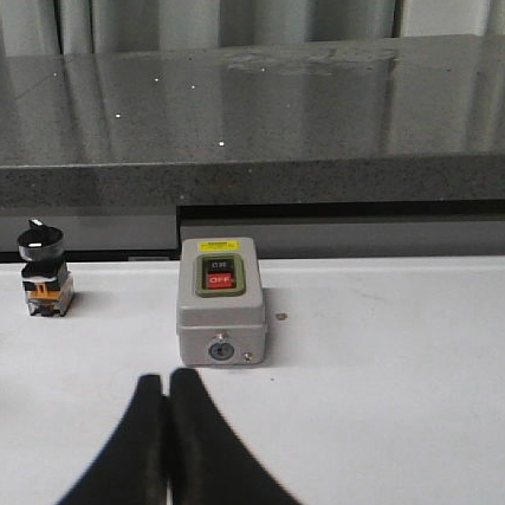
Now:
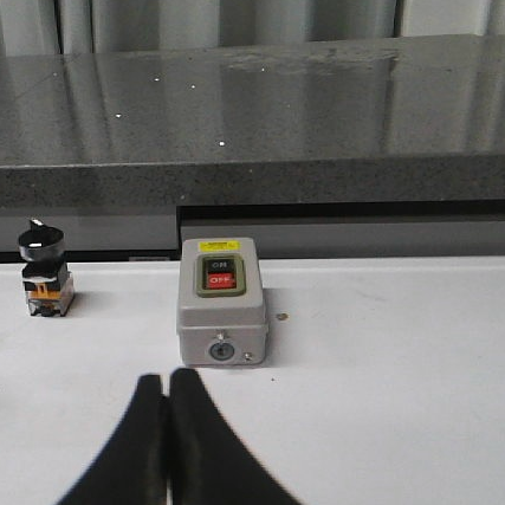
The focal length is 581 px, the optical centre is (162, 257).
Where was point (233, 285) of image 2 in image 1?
[233, 285]
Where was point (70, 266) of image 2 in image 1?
[69, 266]
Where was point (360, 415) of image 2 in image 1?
[360, 415]
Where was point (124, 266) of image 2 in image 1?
[124, 266]
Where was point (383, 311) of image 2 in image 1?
[383, 311]
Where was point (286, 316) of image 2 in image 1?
[286, 316]
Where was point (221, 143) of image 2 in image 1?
[221, 143]
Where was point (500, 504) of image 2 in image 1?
[501, 504]
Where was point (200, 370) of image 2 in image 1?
[200, 370]
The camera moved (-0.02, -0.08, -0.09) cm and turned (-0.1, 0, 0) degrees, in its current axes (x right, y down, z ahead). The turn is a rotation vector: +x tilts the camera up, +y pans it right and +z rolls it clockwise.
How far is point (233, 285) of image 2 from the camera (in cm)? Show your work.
Match in image 1: (233, 285)
Lens distortion: small
Corrected for the turn = (233, 285) rotated by (0.1, 0, 0) degrees = (233, 284)
Parallax in y = 284 - 285 = -1 px, too small to triangulate
Depth by eye: about 39.2 cm
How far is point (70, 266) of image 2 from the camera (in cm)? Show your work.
Match in image 1: (69, 266)
Lens distortion: small
Corrected for the turn = (69, 266) rotated by (0.1, 0, 0) degrees = (69, 265)
Parallax in x = 69 - 70 = -1 px, too small to triangulate
Depth by eye: about 53.7 cm
